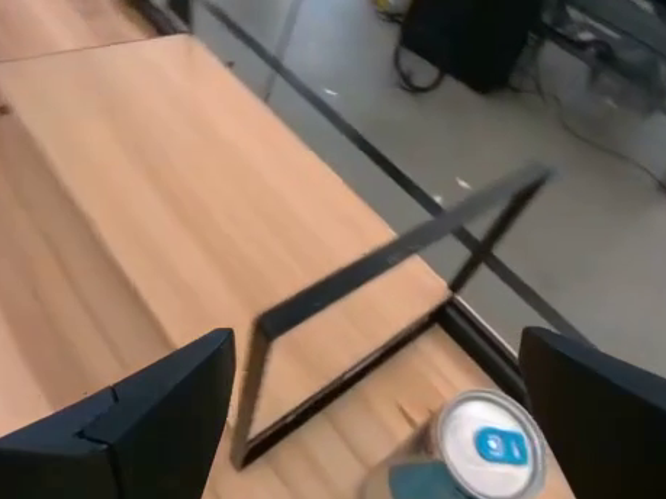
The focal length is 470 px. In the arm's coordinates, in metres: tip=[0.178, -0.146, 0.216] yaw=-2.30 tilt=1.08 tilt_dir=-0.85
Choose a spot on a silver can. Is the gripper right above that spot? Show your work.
Silver can: at (463, 473)
Where the gripper would land: below the image
Gap right in the image ≈ 0.065 m
Gap up in the image ≈ 0.003 m
Image right, in the arm's axes = (cos(yaw), sin(yaw)) = (cos(-2.30), sin(-2.30)) = (-0.666, -0.746)
Image up, in the arm's axes = (-sin(yaw), cos(yaw)) = (0.746, -0.666)
Move = gap right * image right + gap up * image up = 0.065 * (-0.666, -0.746) + 0.003 * (0.746, -0.666) = (-0.041, -0.050) m
Target = tip + move = (0.178, -0.146) + (-0.041, -0.050) = (0.137, -0.196) m
Distance to move = sqrt((-0.041)^2 + (-0.050)^2) = 0.065 m
Lined up (within 0.02 m)? 0.065 >= 0.02, so no
